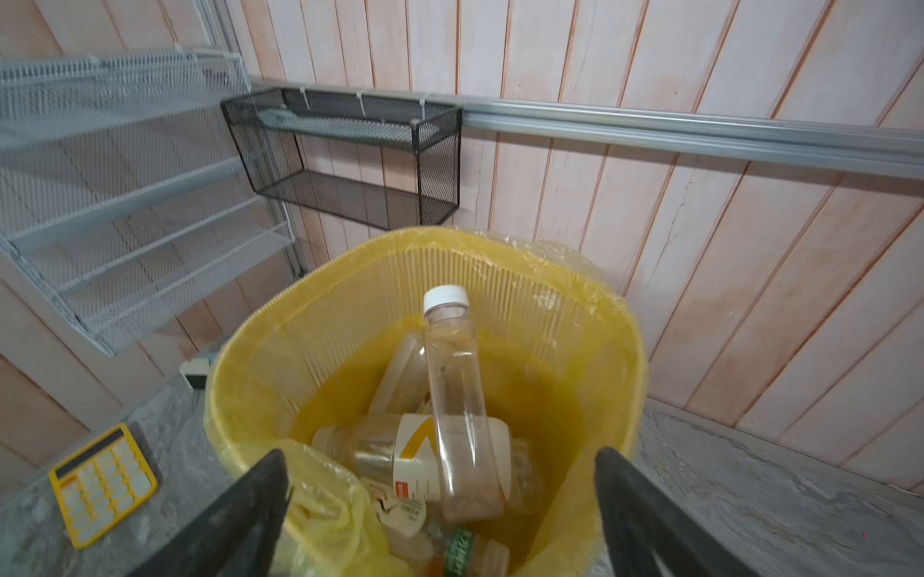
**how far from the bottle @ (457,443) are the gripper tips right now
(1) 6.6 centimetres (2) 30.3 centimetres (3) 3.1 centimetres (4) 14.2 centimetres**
(4)

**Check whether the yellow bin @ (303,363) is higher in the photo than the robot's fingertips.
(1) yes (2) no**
(1)

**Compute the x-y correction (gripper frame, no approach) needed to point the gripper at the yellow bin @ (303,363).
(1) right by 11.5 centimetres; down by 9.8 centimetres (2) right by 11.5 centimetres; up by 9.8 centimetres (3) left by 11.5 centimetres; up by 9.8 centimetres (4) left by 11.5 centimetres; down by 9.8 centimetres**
(4)

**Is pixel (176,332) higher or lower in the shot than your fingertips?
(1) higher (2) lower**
(1)

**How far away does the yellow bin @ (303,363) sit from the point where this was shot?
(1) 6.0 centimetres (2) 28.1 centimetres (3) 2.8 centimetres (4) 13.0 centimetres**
(2)

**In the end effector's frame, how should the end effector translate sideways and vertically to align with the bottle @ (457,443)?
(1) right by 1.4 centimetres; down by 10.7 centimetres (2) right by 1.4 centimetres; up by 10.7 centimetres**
(1)

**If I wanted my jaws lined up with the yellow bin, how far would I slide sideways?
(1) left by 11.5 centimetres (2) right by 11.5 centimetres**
(1)

